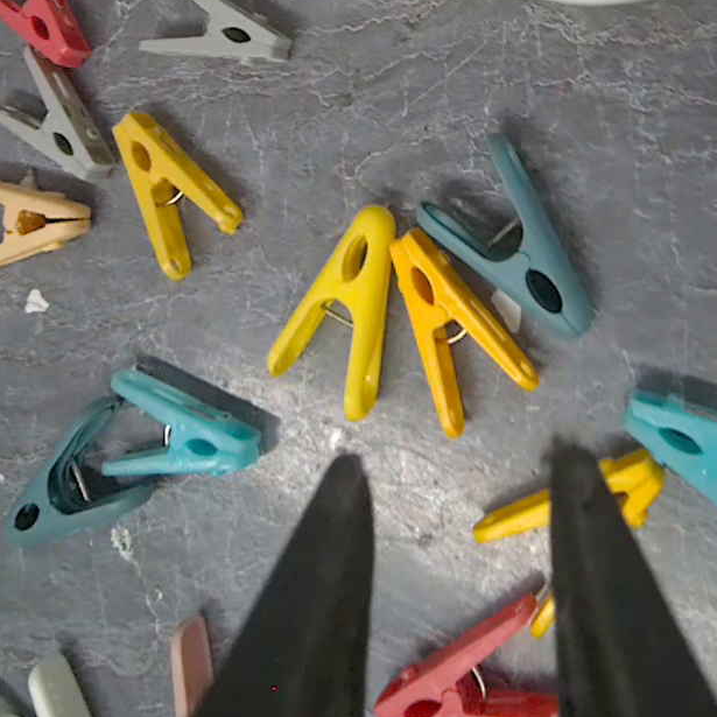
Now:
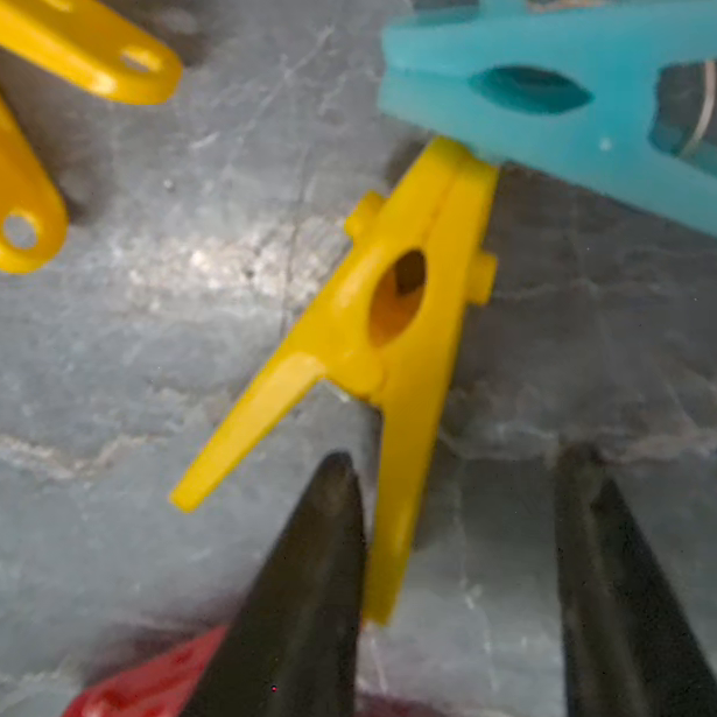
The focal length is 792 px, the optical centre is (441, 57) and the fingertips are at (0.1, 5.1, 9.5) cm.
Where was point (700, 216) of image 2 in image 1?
out of view
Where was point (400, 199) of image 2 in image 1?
[617, 466]
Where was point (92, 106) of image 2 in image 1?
[494, 377]
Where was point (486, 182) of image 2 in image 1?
[652, 469]
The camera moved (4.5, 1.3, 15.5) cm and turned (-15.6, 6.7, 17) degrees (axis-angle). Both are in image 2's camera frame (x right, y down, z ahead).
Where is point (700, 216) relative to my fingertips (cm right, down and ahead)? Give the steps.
Match in image 1: out of view, so can't triangulate
Depth by eye ≈ 7.6 cm
Right of the camera = (x - centre x) · depth / focal length = (700 - 441) · 7.6 / 792 = 2.5 cm
Down from the camera = (y - centre y) · depth / focal length = (216 - 57) · 7.6 / 792 = 1.5 cm
Offset = (right, down, depth) - fingertips = (2.5, 1.5, 7.6) - (0.1, 5.1, 9.5) = (2.4, -3.6, -1.9) cm
Between the fingers? no
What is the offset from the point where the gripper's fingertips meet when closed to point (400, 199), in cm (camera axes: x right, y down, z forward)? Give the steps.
Match in image 1: (617, 466)
Lens distortion: small, but non-square pixels can throw off triangulation
Depth by eye ≈ 8.4 cm
Right of the camera = (x - centre x) · depth / focal length = (400 - 441) · 8.4 / 792 = -0.4 cm
Down from the camera = (y - centre y) · depth / focal length = (199 - 57) · 8.4 / 792 = 1.5 cm
Offset = (right, down, depth) - fingertips = (-0.4, 1.5, 8.4) - (0.1, 5.1, 9.5) = (-0.5, -3.6, -1.1) cm
Between the fingers? no
